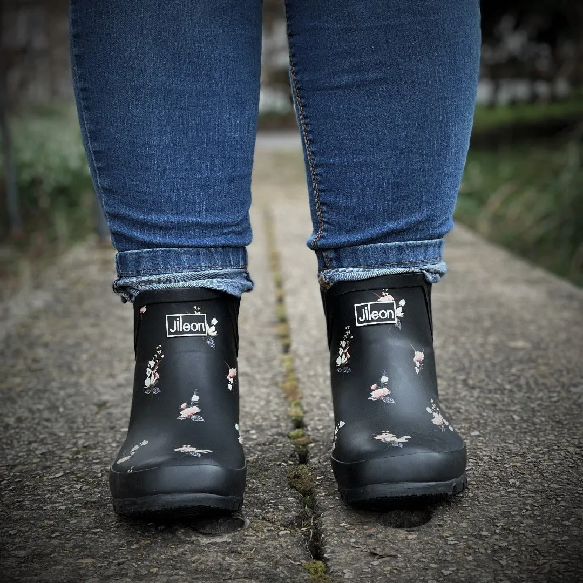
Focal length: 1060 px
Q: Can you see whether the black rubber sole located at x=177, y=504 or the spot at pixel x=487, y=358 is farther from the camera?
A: the spot at pixel x=487, y=358
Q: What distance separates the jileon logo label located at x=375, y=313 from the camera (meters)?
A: about 0.905 m
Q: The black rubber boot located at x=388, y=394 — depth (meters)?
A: about 0.888 m
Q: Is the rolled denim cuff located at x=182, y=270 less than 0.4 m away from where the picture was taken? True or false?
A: false
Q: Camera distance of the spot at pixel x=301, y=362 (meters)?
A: about 1.201 m
